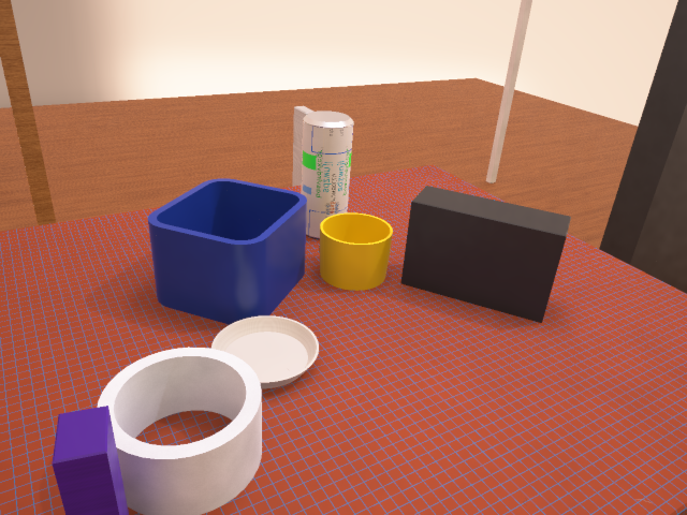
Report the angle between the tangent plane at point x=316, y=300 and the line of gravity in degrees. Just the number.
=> 90
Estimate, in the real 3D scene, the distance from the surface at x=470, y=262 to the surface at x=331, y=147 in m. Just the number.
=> 0.185
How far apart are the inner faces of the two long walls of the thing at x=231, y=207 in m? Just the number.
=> 0.095
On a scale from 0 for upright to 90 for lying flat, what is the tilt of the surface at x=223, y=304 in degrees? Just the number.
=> 0
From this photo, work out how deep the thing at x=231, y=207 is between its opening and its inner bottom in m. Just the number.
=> 0.072
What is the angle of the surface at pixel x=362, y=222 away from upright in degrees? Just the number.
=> 1
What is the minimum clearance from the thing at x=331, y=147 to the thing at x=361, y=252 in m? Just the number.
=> 0.036
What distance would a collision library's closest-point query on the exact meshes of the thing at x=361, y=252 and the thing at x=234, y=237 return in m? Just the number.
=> 0.014
